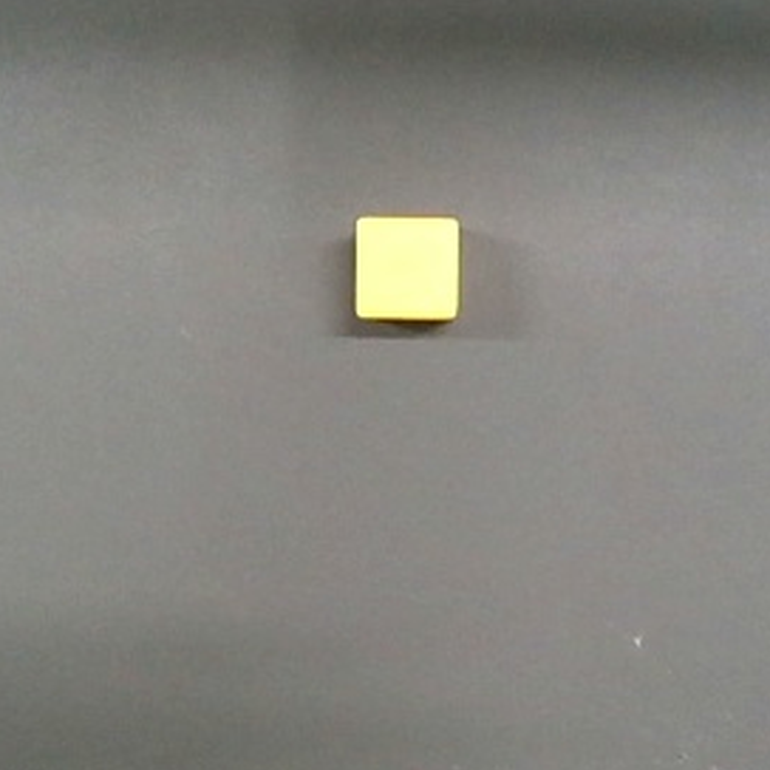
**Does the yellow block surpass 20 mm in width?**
yes

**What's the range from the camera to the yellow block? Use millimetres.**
548

